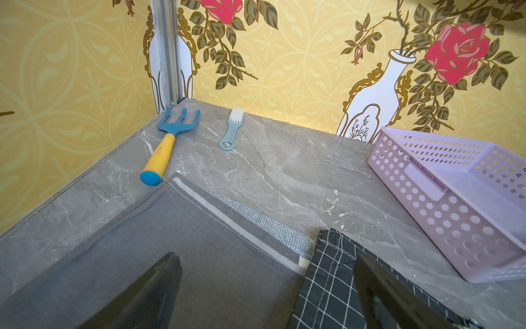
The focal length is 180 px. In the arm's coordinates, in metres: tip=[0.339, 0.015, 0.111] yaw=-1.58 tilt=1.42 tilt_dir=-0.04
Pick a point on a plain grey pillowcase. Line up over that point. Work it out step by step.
Plain grey pillowcase: pixel (199, 256)
Spot straight below the gripper: below the image
Offset right in the image ≈ -0.051 m
Offset up in the image ≈ 0.056 m
Image right, in the arm's axes = (cos(yaw), sin(yaw)) = (cos(-1.58), sin(-1.58)) = (-0.009, -1.000)
Image up, in the arm's axes = (-sin(yaw), cos(yaw)) = (1.000, -0.009)
Move = offset right × image right + offset up × image up = -0.051 × (-0.009, -1.000) + 0.056 × (1.000, -0.009) = (0.056, 0.050) m
New position = tip + move = (0.339, 0.015) + (0.056, 0.050) = (0.395, 0.065) m
Length of the move = √(0.056² + 0.050²) = 0.075 m
Lined up before moving (within 0.02 m)? 0.075 ≥ 0.02, so no
